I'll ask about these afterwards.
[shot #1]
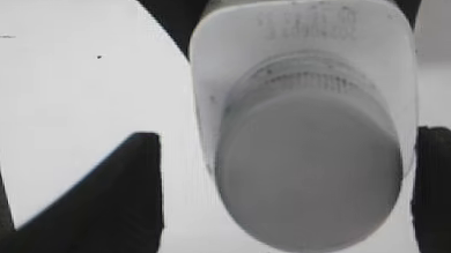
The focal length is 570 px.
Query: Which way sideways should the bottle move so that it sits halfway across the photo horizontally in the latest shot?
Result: left
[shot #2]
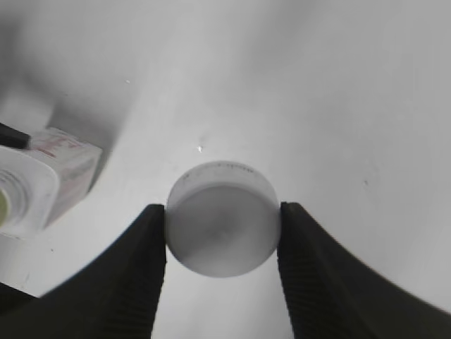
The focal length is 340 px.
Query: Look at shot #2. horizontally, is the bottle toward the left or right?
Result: left
